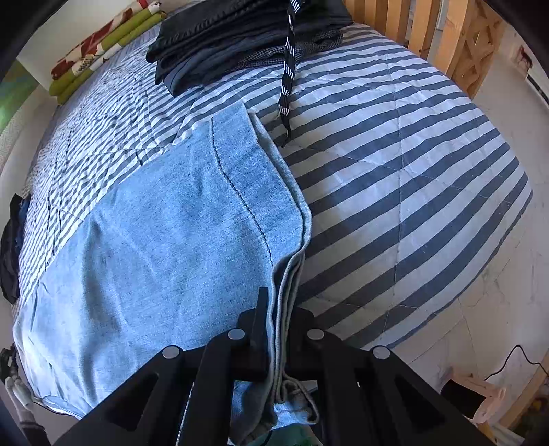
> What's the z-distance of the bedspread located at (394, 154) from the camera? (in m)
~0.141 m
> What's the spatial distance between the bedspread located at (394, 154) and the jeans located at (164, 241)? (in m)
~0.191 m
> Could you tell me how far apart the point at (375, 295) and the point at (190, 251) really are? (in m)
~0.124 m
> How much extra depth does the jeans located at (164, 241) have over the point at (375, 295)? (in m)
~0.030 m
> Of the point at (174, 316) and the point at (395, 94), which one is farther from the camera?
the point at (395, 94)
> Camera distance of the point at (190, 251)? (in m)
~0.138 m
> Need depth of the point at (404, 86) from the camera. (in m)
~0.155 m
